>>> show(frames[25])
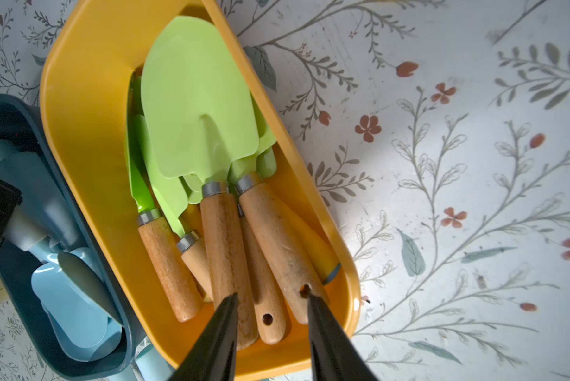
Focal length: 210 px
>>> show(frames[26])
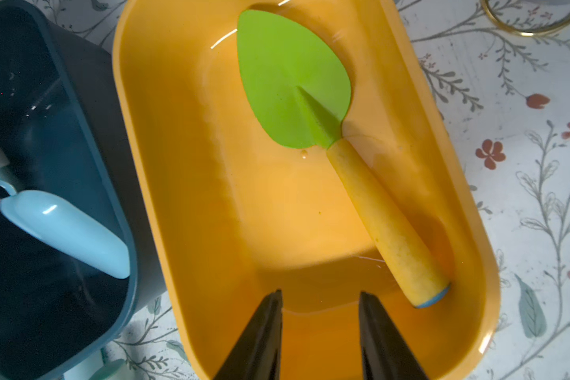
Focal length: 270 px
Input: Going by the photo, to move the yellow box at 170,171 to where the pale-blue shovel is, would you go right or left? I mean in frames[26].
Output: left
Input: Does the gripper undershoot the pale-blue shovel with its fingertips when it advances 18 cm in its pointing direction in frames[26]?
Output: no
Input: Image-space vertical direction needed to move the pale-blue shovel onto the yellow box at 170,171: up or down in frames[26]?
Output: up
